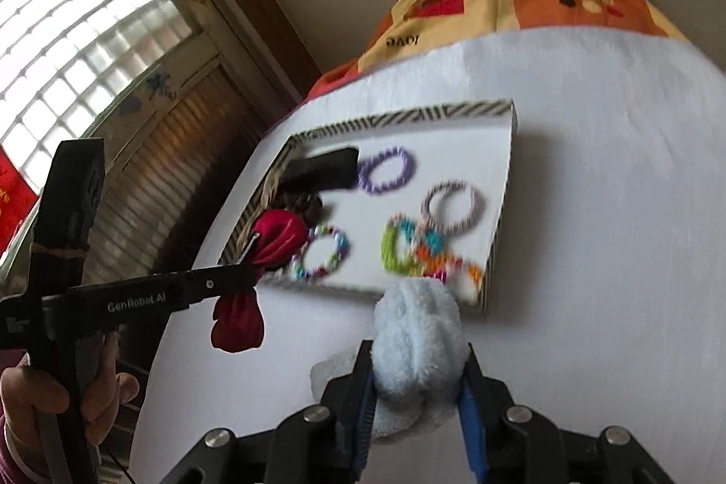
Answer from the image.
A lid slides in horizontally and hides the red bow only after hiding the white fluffy scrunchie. From which side of the image does it enter: left or right?
1. right
2. left
=> 1.
Suppose the camera were aimed squarely at the white fluffy scrunchie. Which way, right or left, should it pan to center the red bow?
1. right
2. left
=> 2.
If a cord tied at the lens exactly reached the white fluffy scrunchie, would it be too short for the red bow?
1. no
2. yes
=> 2.
Is it correct to say that the red bow sits nearer to the camera than the white fluffy scrunchie?
1. no
2. yes
=> 1.
